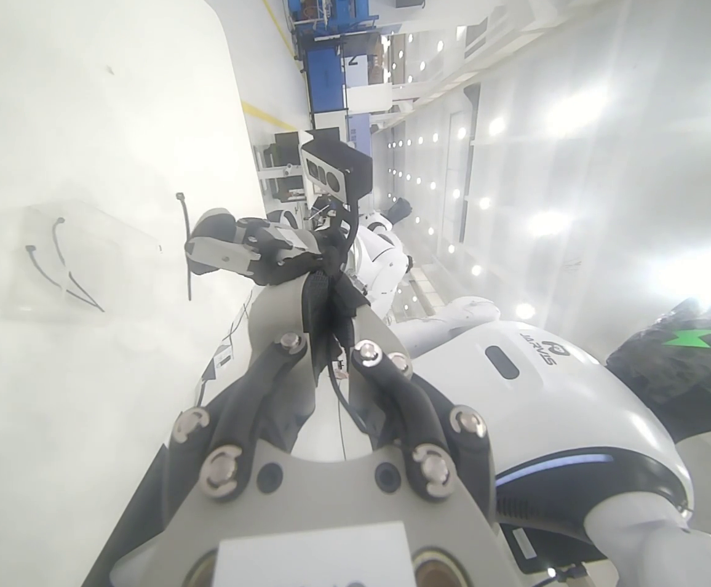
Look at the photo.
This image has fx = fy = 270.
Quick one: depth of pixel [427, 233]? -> Around 273.7in
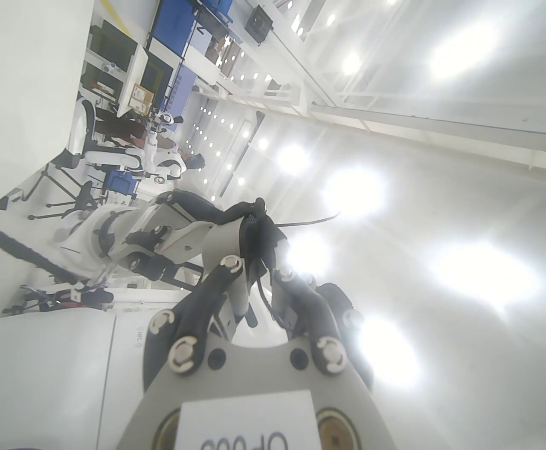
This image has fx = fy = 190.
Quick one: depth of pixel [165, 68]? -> Around 93.9in
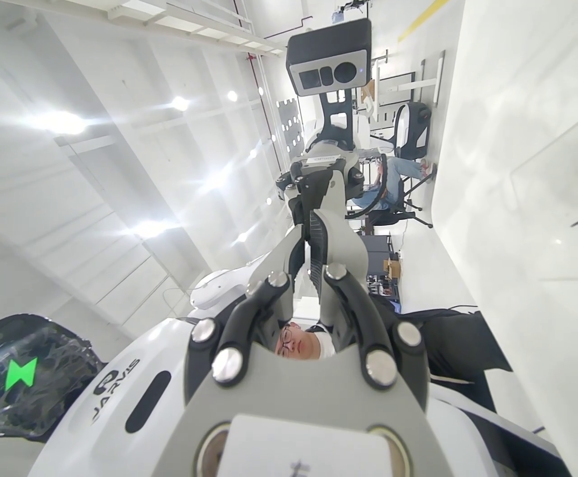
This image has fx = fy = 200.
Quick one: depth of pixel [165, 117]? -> Around 146.5in
